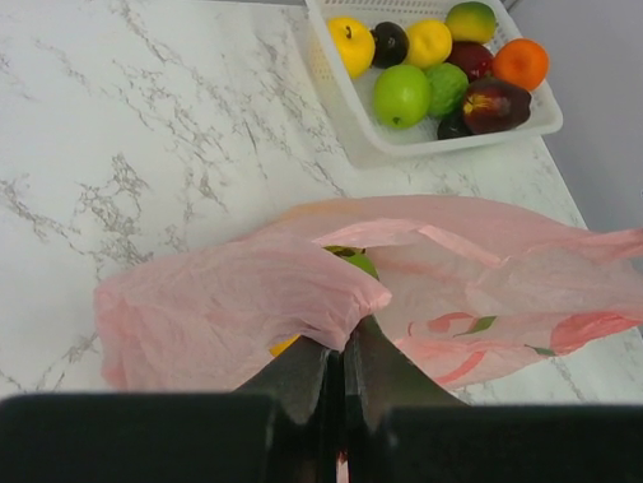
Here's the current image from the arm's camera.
The actual distance between the point at (420, 91) and the point at (372, 143) is close to 14.9 cm.
In this image, the depth of the point at (565, 66) is roughly 83.6 cm.
Of the point at (366, 63) and the point at (92, 171), the camera is closer to the point at (92, 171).
The range from the camera to the point at (607, 361) is 69.4 cm.
Of the two, the point at (372, 143) and the point at (420, 91), the one nearest the camera is the point at (372, 143).
